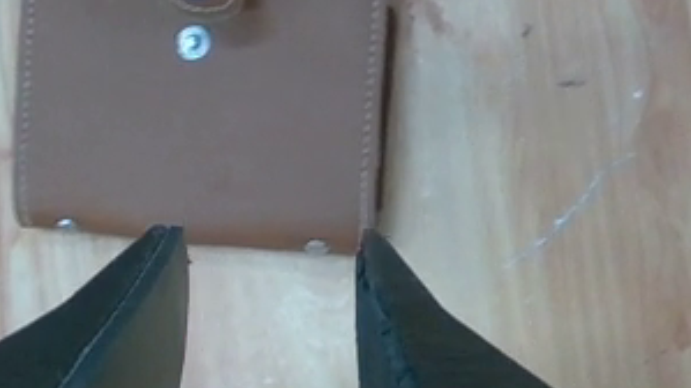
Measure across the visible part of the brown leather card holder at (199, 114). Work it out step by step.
Real size ≈ 10.3 cm
Opposite edges: (20, 75), (382, 98)
Size in pixels = √((382 - 20)² + (98 - 75)²) = 363 px
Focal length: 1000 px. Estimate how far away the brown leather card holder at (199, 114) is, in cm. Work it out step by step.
Depth = focal length × real size / size in pixels = 1000 × 10.3 / 363 = 28.4 cm
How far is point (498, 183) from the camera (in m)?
0.271
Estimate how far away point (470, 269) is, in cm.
27.2
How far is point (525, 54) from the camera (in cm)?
27.0
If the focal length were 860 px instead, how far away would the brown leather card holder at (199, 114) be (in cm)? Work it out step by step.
Depth = focal length × real size / size in pixels = 860 × 10.3 / 363 = 24.4 cm
